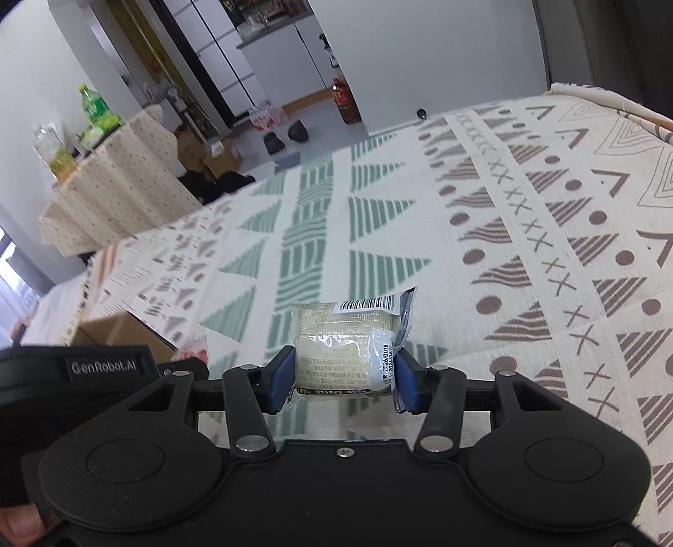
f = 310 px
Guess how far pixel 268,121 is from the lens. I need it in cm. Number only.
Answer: 220
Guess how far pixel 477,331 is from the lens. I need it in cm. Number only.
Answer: 20
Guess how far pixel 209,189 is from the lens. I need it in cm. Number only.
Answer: 137
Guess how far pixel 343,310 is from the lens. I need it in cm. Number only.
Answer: 14
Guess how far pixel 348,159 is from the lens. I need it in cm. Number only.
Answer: 42
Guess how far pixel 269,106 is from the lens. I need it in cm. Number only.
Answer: 221
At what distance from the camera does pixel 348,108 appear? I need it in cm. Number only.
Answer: 160
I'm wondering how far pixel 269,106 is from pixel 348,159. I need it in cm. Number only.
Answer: 224
